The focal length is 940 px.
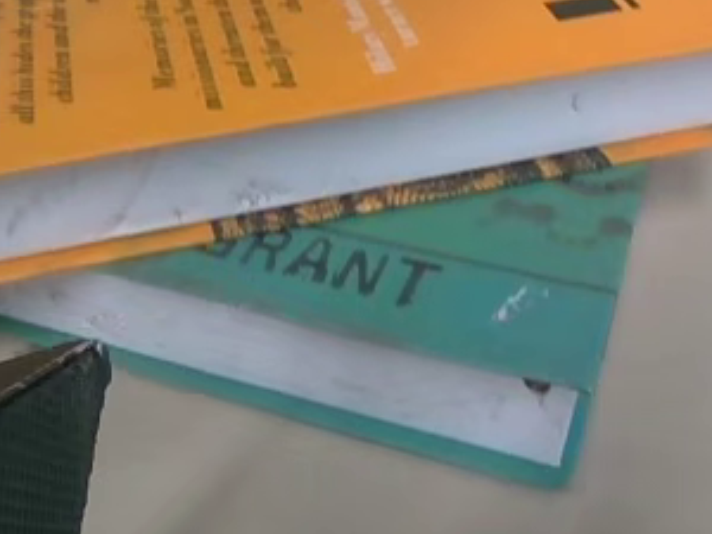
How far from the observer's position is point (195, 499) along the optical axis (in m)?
0.19

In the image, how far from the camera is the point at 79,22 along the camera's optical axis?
0.21 m

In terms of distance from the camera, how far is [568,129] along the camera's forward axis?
0.21m

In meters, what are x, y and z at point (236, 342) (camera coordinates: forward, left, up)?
(0.198, 0.025, -0.016)

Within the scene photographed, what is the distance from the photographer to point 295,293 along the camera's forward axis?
18.8 centimetres

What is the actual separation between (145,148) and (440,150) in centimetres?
6.5

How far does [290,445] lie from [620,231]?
0.276ft

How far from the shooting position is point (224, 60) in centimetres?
20.1

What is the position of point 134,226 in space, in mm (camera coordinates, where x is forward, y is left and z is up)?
(196, 47, 8)

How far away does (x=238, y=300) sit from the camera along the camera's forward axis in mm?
188

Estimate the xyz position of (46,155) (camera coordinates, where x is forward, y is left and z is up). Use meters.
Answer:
(0.179, 0.060, 0.021)

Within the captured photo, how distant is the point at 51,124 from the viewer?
0.19m

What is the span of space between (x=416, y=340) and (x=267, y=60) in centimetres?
7.0

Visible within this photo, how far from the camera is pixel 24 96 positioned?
0.631ft

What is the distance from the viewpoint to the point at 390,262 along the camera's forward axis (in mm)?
194

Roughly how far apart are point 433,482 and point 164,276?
7.0 centimetres

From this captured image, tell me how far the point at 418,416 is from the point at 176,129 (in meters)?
0.08

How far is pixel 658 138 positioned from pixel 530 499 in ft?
0.30
